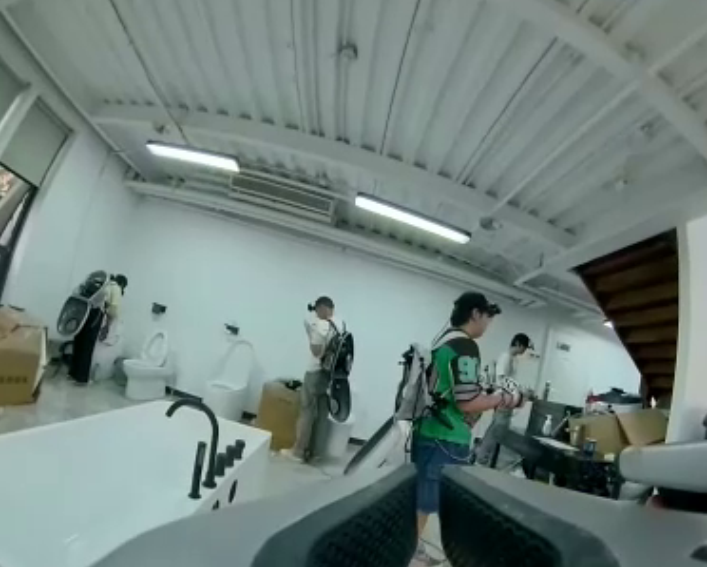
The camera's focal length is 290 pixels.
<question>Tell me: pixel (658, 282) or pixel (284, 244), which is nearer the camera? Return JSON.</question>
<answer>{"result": "pixel (658, 282)"}</answer>
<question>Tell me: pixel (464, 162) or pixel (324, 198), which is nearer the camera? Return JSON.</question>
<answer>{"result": "pixel (464, 162)"}</answer>
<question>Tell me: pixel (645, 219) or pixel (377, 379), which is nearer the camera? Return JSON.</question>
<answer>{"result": "pixel (645, 219)"}</answer>
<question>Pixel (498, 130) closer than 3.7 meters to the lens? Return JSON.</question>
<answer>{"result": true}</answer>
